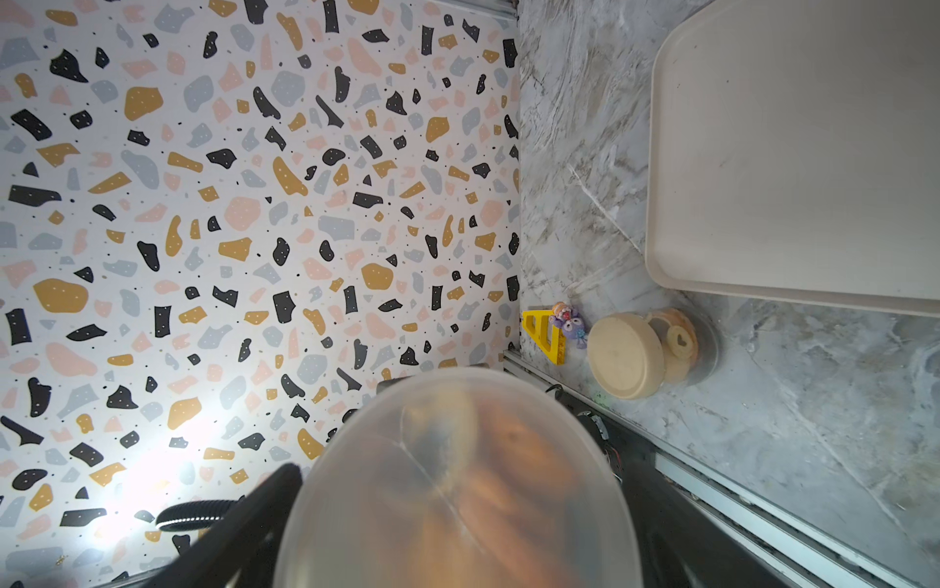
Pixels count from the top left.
To grab the beige lid seen at (624, 350), should the gripper move toward the right or left side of the image? Format: JSON
=> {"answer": "right"}
Sweeping across the image from its right edge, which of the frosted round lid seen at (461, 486) or the beige lid seen at (624, 350) would the gripper draw level with first? Format: JSON
=> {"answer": "the beige lid"}
Moving straight from the camera at a steady speed, which of the frosted round lid seen at (461, 486) or the beige lid seen at (624, 350) would be reached later? Format: JSON
=> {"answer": "the beige lid"}
